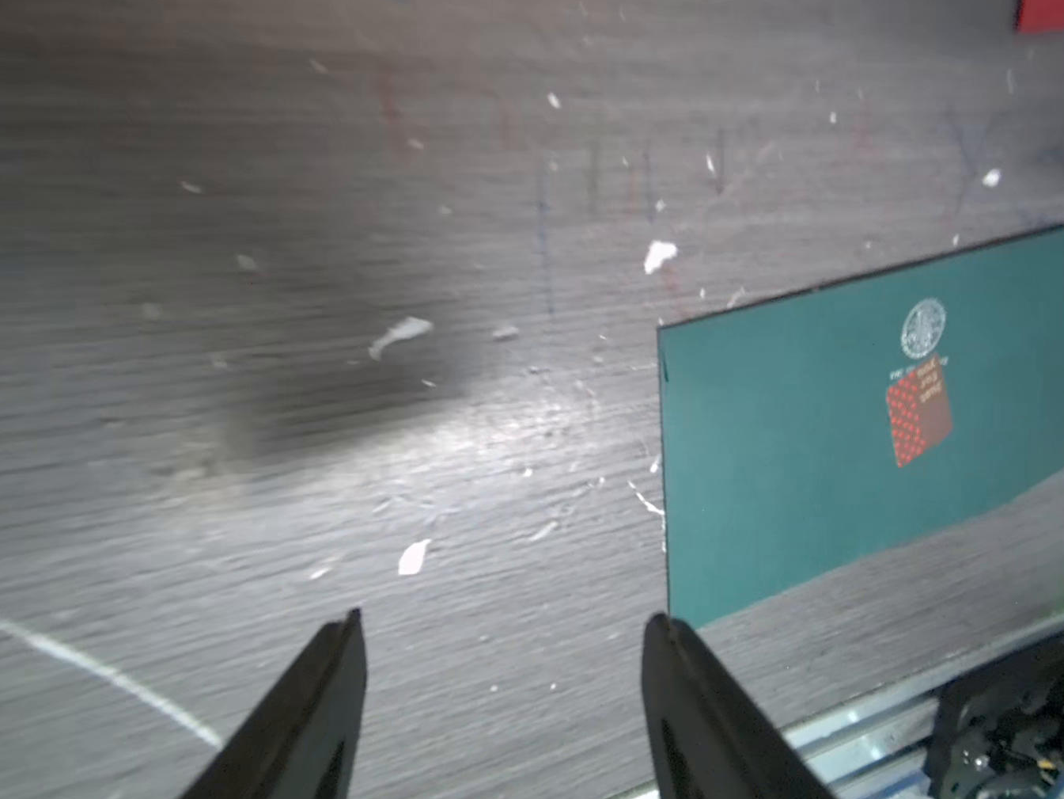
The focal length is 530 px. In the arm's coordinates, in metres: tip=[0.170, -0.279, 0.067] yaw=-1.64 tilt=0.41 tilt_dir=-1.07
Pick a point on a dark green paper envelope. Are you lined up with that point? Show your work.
Dark green paper envelope: at (872, 405)
Where the gripper would land: (422, 507)
Error right in the image ~ 0.164 m
Error up in the image ~ 0.008 m
Image right, in the arm's axes = (cos(yaw), sin(yaw)) = (cos(-1.64), sin(-1.64)) = (-0.069, -0.998)
Image up, in the arm's axes = (-sin(yaw), cos(yaw)) = (0.998, -0.069)
Move = error right * image right + error up * image up = 0.164 * (-0.069, -0.998) + 0.008 * (0.998, -0.069) = (-0.003, -0.164) m
New position = tip + move = (0.170, -0.279) + (-0.003, -0.164) = (0.167, -0.443) m
Length of the move = sqrt((-0.003)**2 + (-0.164)**2) = 0.164 m
Lined up (within 0.02 m)? 0.164 >= 0.02, so no
